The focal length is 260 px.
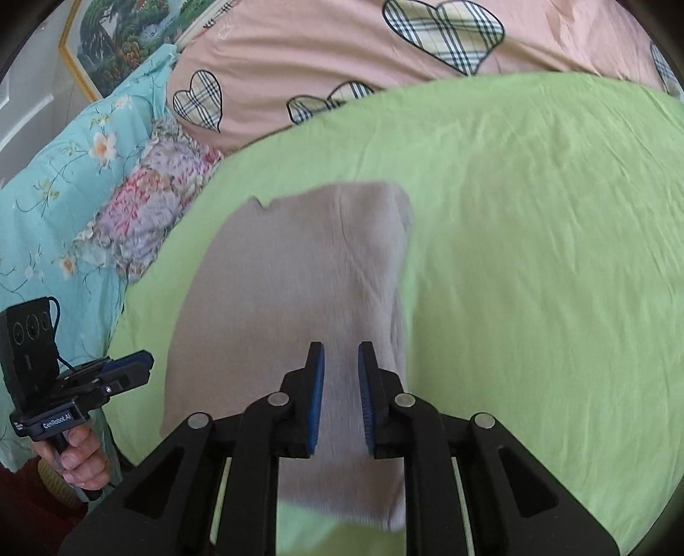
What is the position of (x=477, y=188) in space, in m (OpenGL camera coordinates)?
(0.140, 0.091, -0.223)

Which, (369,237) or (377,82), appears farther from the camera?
(377,82)

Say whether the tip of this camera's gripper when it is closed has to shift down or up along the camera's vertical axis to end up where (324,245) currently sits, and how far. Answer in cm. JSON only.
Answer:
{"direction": "up", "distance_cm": 6.3}

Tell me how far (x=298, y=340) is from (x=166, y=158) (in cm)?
68.1

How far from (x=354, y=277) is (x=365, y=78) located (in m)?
0.420

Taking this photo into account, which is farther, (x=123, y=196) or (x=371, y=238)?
(x=123, y=196)

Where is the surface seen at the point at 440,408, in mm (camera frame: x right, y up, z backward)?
(62, -78, -135)

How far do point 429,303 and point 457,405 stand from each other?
82 mm

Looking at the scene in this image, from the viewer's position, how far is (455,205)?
229 mm

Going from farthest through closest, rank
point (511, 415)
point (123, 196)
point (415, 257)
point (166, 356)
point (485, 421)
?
point (123, 196) → point (166, 356) → point (415, 257) → point (511, 415) → point (485, 421)

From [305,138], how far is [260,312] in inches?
15.39

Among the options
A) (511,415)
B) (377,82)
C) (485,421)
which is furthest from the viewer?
(377,82)

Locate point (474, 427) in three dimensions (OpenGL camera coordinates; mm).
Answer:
(41, -45, -61)

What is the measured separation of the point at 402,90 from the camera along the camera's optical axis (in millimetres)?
360

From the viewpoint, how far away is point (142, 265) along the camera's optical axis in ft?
1.714

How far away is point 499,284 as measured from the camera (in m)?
0.161

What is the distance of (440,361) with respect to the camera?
15.4 centimetres

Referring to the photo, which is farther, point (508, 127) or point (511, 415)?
point (508, 127)

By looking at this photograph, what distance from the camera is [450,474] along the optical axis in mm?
45

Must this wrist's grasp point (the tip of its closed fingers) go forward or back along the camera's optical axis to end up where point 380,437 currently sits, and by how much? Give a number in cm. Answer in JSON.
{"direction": "back", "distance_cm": 6.3}

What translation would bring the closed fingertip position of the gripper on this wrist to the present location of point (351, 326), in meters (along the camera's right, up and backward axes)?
(0.007, 0.008, -0.026)

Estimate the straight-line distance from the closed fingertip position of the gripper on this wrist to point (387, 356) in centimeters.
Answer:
2.9

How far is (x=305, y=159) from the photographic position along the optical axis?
1.319 feet

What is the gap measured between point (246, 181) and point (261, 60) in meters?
0.263

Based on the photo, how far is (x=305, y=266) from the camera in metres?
0.193

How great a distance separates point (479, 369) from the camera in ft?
0.443

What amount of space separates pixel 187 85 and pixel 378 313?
2.372ft
